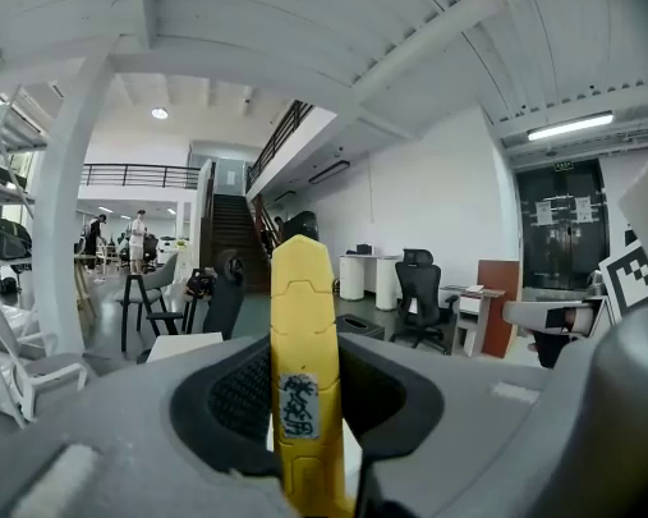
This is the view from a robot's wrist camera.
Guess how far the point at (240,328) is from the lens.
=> around 1.94 meters
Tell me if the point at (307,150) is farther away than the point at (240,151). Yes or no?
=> no
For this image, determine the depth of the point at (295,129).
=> around 2.67 meters
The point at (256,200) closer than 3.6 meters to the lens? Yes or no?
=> no
